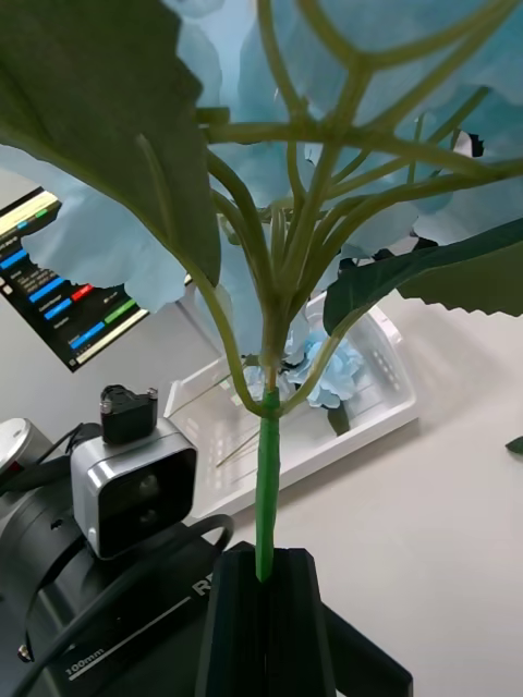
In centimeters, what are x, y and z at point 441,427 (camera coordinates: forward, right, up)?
(50.4, 22.0, -9.2)

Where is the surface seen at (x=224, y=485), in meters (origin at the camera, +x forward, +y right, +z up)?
(0.643, -0.046, -0.203)

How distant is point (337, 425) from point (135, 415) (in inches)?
18.51

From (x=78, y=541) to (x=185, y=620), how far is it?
7.4 cm

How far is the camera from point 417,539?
1.349 ft

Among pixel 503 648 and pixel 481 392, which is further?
pixel 481 392

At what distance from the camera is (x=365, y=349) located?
0.695 meters

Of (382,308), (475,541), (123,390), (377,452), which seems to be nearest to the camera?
(123,390)

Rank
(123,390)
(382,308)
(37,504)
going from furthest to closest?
(382,308) > (37,504) > (123,390)

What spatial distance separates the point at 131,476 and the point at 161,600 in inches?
2.41

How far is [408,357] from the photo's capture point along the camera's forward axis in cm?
50.9

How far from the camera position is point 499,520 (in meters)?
0.380

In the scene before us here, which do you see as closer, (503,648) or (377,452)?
(503,648)

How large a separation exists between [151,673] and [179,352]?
2.210 m

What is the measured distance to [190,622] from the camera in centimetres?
16.7

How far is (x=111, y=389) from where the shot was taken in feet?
0.547

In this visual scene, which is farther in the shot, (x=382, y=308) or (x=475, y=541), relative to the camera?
(x=382, y=308)

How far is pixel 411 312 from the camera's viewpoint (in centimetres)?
74.8

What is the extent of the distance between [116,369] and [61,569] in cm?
218.1

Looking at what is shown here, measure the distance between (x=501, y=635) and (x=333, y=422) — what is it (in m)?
0.320

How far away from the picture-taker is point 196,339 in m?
2.313

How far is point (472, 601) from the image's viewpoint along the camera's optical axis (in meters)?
0.342

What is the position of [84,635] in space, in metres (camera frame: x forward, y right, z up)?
(0.163, -0.066, -0.110)
